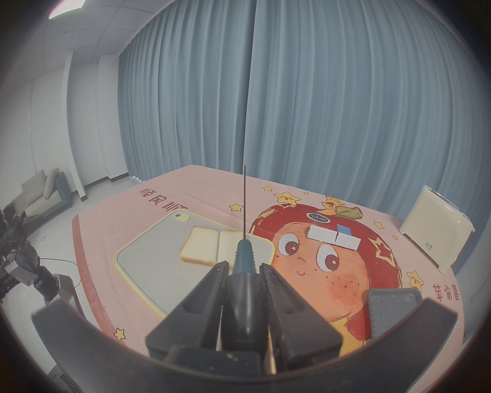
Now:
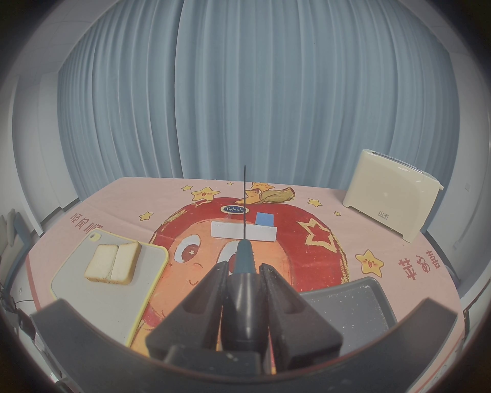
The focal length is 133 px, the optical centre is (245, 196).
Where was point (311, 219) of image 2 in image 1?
[378, 238]
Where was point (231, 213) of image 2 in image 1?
[316, 220]
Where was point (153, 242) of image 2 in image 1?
[253, 233]
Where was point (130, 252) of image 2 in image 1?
[235, 239]
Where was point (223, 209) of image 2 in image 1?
[308, 215]
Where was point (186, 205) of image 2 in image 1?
[274, 205]
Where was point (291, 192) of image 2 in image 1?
[360, 212]
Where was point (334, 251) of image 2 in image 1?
[394, 266]
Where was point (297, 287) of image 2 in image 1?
[372, 286]
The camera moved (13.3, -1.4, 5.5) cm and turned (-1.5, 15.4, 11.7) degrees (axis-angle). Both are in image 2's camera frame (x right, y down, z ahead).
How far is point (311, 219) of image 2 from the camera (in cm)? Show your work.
Same point in image 1: (378, 238)
Lens distortion: too large to triangulate
Estimated depth ≈ 27.6 cm
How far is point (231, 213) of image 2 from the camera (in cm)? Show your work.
Same point in image 1: (316, 220)
Lens distortion: too large to triangulate
Estimated depth ≈ 29.9 cm
